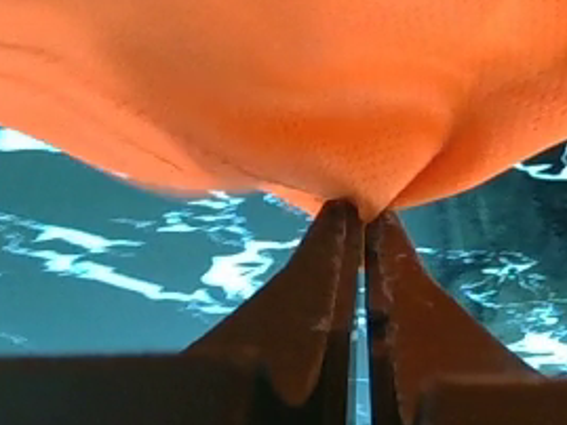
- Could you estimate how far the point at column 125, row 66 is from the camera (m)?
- ~0.130 meters
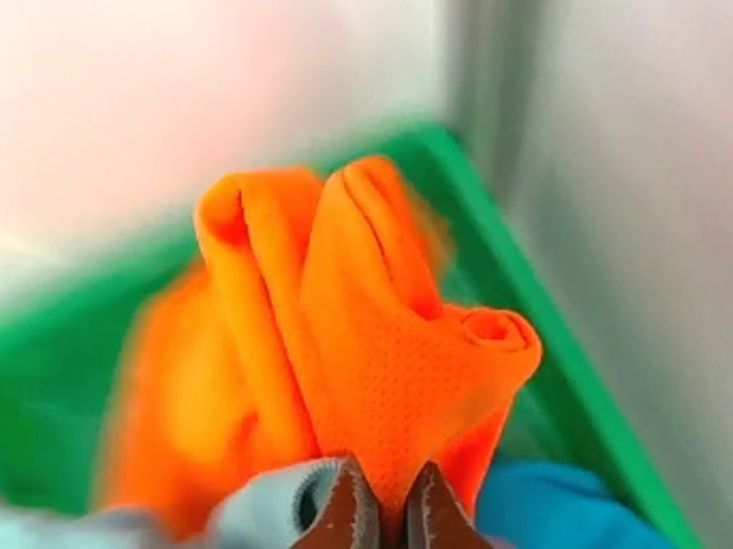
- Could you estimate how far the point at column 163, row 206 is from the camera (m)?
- ~0.358 meters
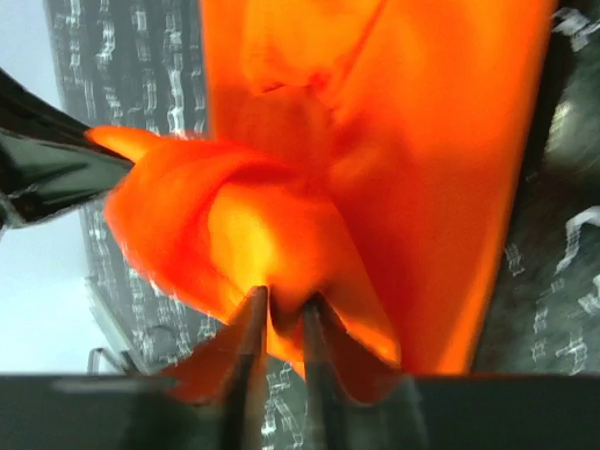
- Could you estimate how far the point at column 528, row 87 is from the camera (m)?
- ~0.147 meters
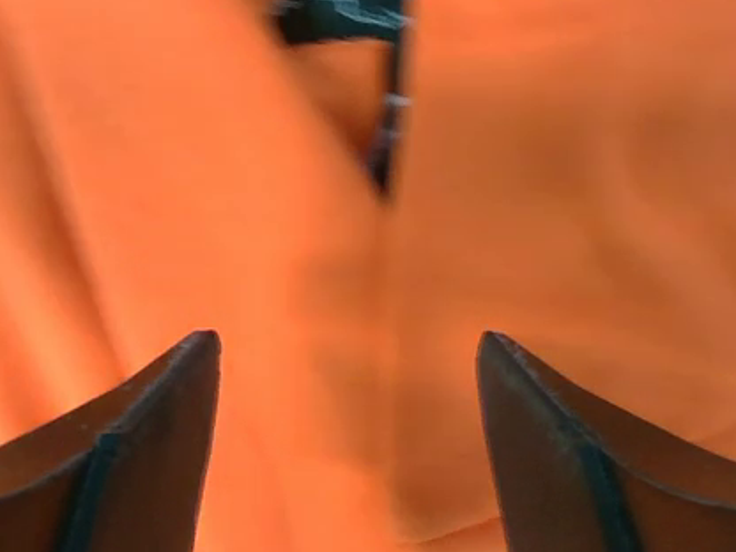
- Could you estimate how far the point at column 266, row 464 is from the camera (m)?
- ~0.183 meters
